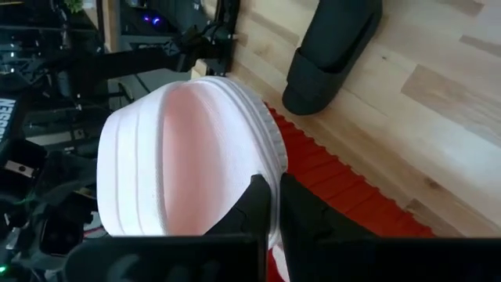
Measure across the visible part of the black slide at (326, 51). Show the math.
Physical span ≈ 9.3 cm
Edges: (303, 40), (353, 64)
Span in the image = √((353 - 303)² + (64 - 40)²) = 55 px
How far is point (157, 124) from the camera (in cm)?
11.2
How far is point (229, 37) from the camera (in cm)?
65.4
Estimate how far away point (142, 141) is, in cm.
11.5
